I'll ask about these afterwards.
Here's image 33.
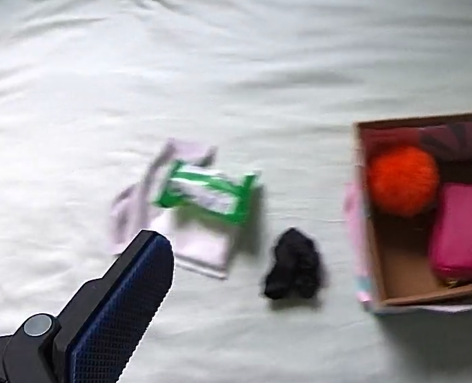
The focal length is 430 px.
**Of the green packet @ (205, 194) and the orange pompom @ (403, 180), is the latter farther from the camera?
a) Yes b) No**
b

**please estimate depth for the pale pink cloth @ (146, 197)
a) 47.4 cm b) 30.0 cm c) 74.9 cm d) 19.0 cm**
a

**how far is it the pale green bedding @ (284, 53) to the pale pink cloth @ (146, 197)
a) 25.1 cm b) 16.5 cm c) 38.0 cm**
a

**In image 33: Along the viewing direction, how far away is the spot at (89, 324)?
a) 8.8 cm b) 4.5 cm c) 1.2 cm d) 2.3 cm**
a

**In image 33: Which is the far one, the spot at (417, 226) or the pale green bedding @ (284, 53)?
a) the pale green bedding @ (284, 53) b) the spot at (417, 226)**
a

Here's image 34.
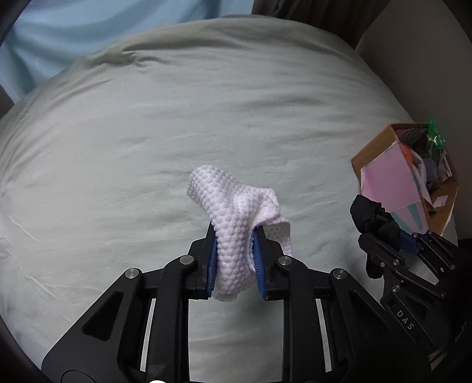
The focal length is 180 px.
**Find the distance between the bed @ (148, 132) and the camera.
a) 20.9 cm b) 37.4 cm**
a

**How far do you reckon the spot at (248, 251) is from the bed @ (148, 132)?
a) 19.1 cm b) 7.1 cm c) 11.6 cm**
a

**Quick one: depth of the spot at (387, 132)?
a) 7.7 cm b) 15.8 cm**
b

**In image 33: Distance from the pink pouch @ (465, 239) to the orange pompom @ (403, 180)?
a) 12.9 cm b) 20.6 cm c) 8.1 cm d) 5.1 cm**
c

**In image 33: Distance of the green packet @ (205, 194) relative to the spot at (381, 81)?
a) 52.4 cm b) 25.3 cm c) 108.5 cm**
b

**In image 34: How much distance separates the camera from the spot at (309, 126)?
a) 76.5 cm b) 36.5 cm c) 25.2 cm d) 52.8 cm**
c

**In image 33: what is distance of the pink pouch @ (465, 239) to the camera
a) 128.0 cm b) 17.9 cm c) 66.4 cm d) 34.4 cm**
d

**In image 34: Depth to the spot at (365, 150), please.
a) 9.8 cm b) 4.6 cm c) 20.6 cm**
c

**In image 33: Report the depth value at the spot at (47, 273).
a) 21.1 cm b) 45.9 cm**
b

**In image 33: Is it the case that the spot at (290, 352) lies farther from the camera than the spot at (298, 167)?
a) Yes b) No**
b

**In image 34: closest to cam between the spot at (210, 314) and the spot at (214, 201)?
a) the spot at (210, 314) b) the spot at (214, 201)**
b

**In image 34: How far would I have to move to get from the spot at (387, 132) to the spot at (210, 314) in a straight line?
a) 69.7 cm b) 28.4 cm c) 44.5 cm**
b

